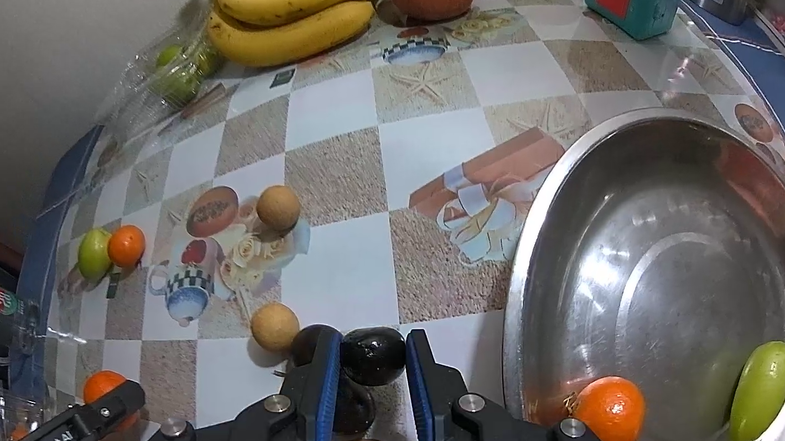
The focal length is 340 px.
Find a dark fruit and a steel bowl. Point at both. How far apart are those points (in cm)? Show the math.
Dark fruit: pixel (373, 355), depth ≈ 11.9 cm
Steel bowl: pixel (547, 227), depth ≈ 12.6 cm
Difference across the image ≈ 8.6 cm
Depth difference = 12.6 − 11.9 = 0.7 cm
Distance = √(difference across the image² + depth difference²) = √(8.6² + 0.7²) = 8.6 cm
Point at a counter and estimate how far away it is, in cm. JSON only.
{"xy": [348, 172], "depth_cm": 20.0}
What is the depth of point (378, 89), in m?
0.217
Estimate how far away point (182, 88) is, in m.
0.288
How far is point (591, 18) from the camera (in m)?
0.191
